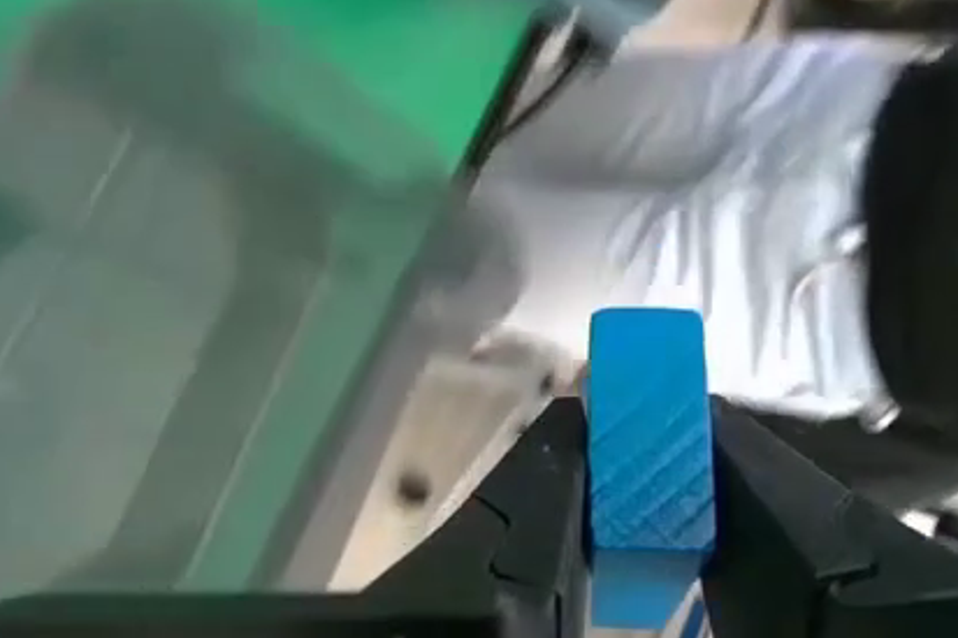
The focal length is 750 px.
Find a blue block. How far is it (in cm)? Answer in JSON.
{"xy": [650, 446], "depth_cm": 8.3}
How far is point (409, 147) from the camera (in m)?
0.28
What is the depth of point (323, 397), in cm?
27.2
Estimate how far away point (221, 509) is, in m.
0.25
